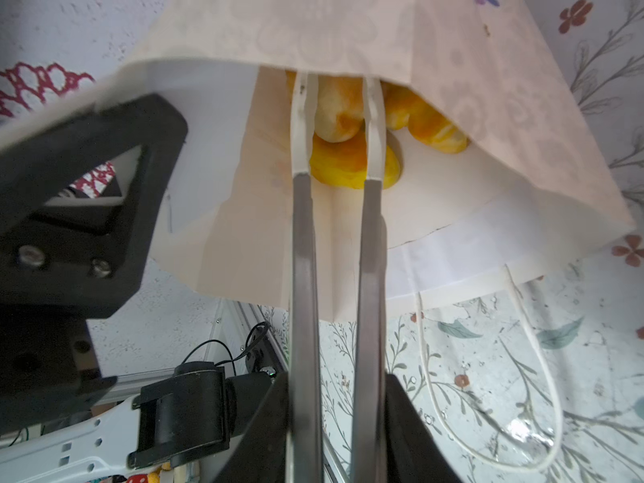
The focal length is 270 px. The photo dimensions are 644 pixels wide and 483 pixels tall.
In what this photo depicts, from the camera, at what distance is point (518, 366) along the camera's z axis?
0.518 feet

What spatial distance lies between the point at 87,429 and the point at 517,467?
0.384m

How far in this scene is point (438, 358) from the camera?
0.199 meters

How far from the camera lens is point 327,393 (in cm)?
29.8

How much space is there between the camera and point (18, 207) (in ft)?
0.269

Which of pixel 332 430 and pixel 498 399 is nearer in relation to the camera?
pixel 498 399

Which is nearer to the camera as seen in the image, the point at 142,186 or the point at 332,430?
the point at 142,186

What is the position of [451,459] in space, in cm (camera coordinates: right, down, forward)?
(9.0, 14.1, 18.4)

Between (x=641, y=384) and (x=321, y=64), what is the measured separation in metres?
0.189

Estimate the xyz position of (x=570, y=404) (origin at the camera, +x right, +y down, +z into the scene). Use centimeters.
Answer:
(13.3, 8.2, 13.7)

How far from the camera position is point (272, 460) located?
0.224ft

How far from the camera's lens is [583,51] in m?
0.146

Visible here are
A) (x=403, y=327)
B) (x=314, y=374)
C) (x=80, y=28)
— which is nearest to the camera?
(x=314, y=374)

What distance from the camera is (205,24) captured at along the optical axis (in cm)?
7.1

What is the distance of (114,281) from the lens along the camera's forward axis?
115 millimetres

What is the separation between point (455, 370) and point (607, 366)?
0.082m

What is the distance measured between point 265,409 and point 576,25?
9.76 inches

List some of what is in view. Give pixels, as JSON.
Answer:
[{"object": "fake bread", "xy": [352, 167]}]
